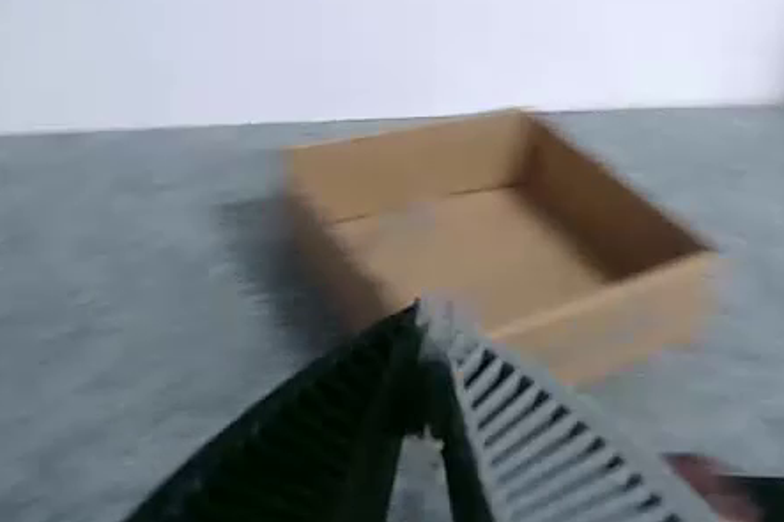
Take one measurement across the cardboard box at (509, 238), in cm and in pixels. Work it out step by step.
Actual size: about 20.2 cm
Opposite edges: (289, 183), (706, 287)
Size in pixels = sqrt((706 - 289)^2 + (287 - 183)^2) = 430 px
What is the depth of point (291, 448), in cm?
9.7
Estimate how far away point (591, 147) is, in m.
0.555
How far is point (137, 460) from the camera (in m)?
0.291
